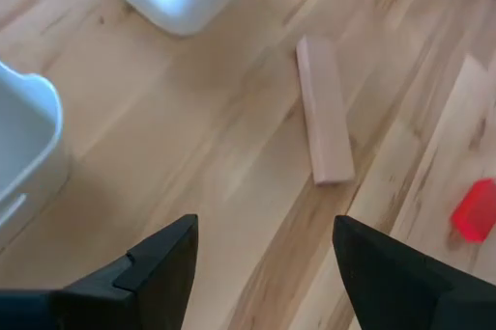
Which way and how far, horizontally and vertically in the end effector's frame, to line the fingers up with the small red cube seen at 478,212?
Right 20.3 centimeters; down 7.2 centimeters
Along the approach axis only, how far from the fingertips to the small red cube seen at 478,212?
15.8 centimeters
